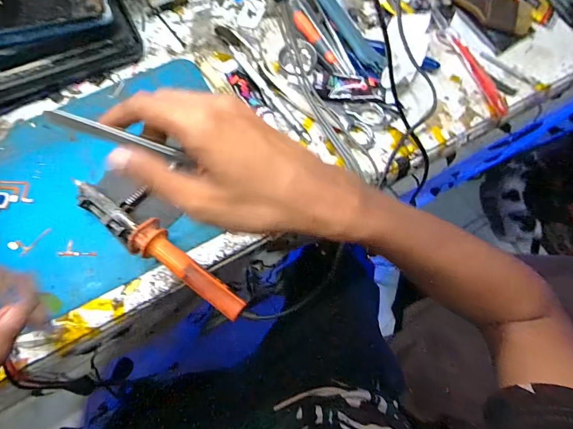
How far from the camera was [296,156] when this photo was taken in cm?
19.7

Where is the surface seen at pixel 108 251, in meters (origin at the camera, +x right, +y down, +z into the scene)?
(-0.162, 0.034, 0.311)

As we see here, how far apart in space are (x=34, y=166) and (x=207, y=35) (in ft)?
0.748

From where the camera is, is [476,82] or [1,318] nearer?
[1,318]

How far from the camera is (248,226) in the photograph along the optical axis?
19.4cm

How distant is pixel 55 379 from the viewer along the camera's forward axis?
0.342m

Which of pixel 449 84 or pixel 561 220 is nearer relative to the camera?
pixel 449 84

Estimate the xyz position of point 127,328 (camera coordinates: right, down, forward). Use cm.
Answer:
(-17.4, 12.4, 37.3)

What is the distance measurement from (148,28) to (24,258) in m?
0.277

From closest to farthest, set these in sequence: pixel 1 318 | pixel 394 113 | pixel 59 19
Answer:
pixel 1 318 < pixel 59 19 < pixel 394 113

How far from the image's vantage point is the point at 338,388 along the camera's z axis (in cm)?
50.0

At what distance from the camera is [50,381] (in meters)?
0.338

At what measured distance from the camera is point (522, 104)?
1.337 ft

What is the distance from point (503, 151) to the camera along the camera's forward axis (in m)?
0.791

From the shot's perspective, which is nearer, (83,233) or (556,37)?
(83,233)

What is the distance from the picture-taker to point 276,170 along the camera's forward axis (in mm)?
187

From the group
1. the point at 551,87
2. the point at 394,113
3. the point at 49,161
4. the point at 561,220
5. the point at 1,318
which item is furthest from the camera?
the point at 561,220

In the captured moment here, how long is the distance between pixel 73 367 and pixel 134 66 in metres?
0.324

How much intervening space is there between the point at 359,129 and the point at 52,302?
33.1 cm

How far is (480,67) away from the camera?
411mm

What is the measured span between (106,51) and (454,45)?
0.383 metres

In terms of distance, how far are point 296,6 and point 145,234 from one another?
0.314 meters

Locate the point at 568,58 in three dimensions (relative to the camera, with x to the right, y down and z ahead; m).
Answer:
(0.328, -0.182, 0.428)
